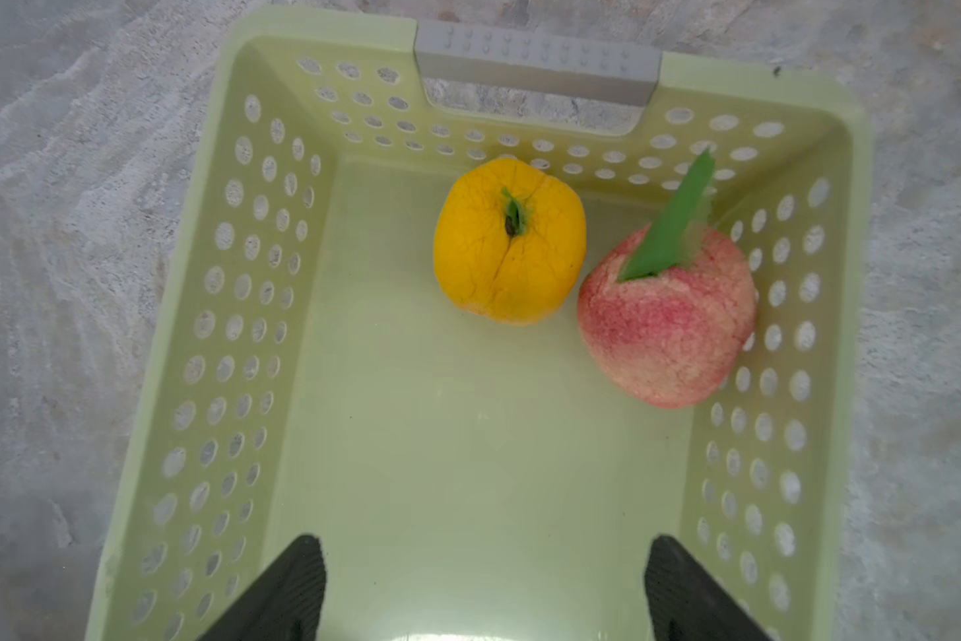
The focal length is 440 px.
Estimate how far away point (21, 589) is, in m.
0.222
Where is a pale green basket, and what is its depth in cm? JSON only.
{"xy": [205, 296], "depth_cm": 15.8}
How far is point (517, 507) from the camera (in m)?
0.214
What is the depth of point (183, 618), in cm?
16.6
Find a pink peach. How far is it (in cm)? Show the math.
Pixel: (665, 323)
Edge pixels: (610, 377), (735, 244)
Apparent span = √((735 - 610)² + (377 - 244)²) = 183 px
True span ≈ 6.5 cm
Depth = focal length × true span / apparent span = 440 × 6.5 / 183 = 15.6 cm
